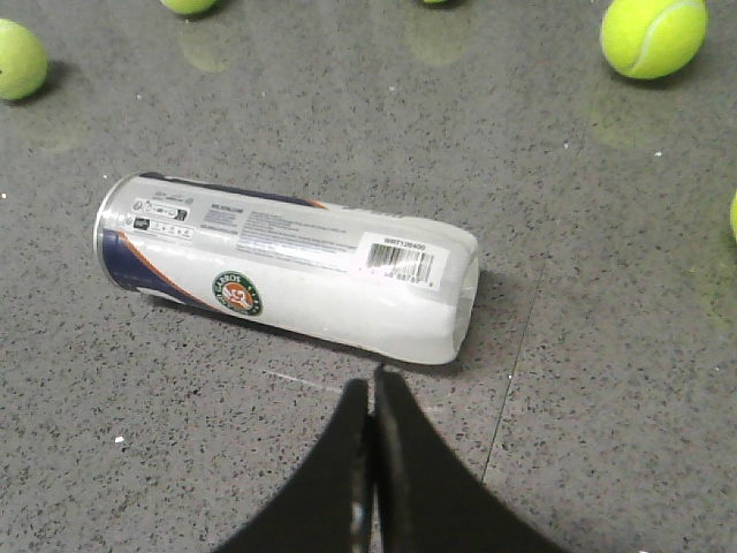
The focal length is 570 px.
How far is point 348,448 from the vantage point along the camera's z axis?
8.5cm

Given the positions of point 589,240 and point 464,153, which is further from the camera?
point 464,153

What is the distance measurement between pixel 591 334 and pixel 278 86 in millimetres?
329

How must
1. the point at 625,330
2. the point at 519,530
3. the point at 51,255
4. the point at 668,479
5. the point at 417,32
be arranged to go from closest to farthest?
the point at 519,530 < the point at 668,479 < the point at 625,330 < the point at 51,255 < the point at 417,32

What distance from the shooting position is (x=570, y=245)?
34.6 centimetres

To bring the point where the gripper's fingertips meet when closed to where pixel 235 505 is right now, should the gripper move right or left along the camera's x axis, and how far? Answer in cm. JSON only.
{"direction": "left", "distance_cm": 6.6}

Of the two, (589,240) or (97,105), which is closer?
(589,240)

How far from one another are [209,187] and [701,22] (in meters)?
0.34

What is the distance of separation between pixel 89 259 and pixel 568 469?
32.9 cm

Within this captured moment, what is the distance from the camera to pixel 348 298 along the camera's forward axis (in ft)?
0.90

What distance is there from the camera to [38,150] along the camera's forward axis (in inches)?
18.99

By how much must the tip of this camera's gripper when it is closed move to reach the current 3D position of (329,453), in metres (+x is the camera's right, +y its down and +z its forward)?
(-0.008, -0.004, -0.033)

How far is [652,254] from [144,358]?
30.5 centimetres

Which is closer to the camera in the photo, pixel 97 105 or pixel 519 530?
pixel 519 530

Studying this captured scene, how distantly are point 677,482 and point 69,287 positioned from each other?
37.0 centimetres

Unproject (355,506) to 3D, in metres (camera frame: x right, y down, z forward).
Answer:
(-0.001, 0.031, 0.073)

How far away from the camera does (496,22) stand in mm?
499

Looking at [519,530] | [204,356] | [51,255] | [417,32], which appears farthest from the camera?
[417,32]

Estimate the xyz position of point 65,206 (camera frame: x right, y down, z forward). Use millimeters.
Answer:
(-227, -43, 434)

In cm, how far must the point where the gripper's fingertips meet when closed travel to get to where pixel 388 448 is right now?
3.0

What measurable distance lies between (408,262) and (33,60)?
43.4 centimetres

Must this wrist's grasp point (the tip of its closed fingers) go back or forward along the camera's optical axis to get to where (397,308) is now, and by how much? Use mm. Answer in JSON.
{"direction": "forward", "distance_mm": 151}

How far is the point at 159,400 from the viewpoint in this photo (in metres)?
0.32

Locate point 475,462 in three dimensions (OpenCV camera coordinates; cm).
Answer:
(5.3, 9.6, 27.6)

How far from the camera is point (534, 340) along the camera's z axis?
0.31 metres

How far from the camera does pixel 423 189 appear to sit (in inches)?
15.44

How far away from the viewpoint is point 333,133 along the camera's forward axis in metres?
0.44
